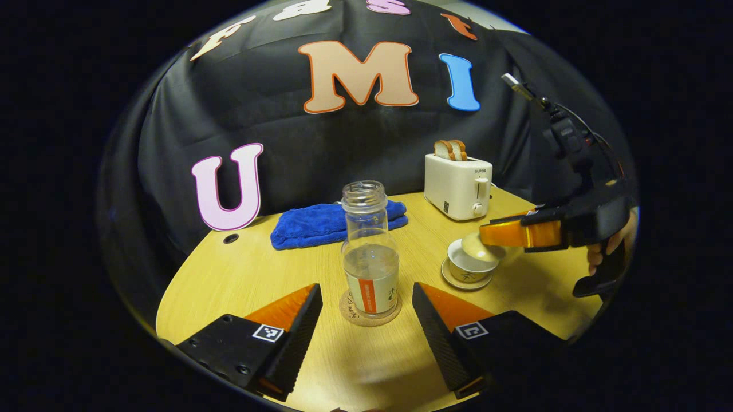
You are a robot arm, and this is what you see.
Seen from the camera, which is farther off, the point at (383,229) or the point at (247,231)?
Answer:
the point at (247,231)
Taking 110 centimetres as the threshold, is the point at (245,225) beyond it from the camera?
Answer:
no
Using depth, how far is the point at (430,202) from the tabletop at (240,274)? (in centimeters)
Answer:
55.9 centimetres
